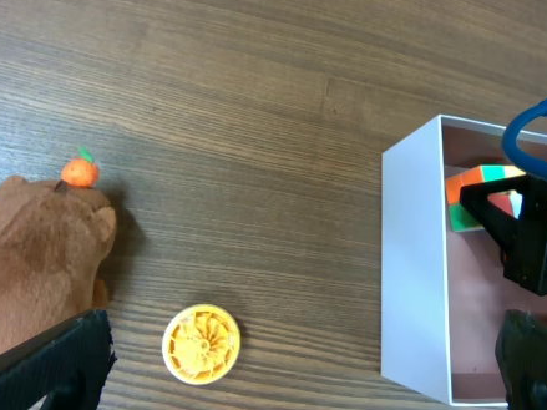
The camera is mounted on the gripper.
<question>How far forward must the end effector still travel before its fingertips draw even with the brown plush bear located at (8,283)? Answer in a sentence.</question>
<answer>The axial distance from the jaws to the brown plush bear located at (8,283) is 8.7 cm.</answer>
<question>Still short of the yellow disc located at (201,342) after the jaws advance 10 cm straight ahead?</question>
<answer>yes</answer>
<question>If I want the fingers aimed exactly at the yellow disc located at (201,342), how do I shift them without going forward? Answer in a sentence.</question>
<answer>Along its own axes, the gripper should go toward the yellow disc located at (201,342) by 7.0 cm left and 14.0 cm down.</answer>
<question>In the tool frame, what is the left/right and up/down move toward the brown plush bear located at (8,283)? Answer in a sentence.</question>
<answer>The sideways and vertical offset from the gripper's axis to the brown plush bear located at (8,283) is 14.8 cm left and 5.9 cm down.</answer>
